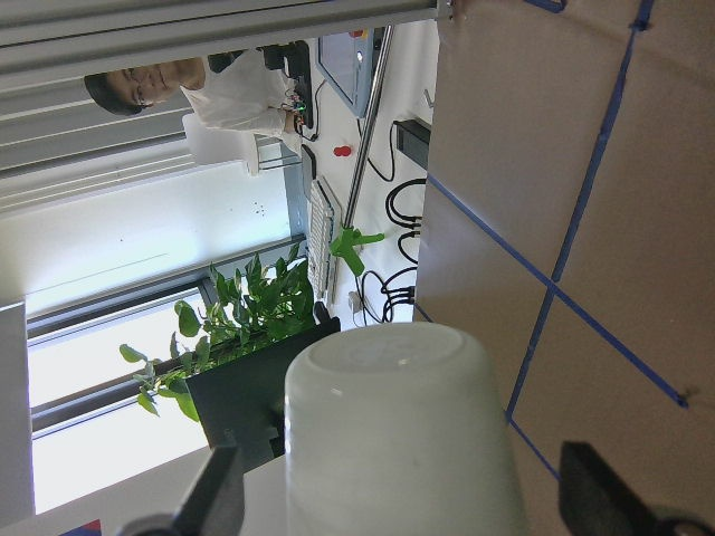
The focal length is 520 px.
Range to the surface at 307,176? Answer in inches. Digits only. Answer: 53.6
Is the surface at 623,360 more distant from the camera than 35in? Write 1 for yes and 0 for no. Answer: 0
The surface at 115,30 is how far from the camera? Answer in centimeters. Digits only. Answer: 39.8
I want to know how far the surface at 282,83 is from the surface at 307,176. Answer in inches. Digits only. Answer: 14.4
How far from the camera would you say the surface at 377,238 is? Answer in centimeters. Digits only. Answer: 105.6
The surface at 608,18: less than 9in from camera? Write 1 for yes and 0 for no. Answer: 0
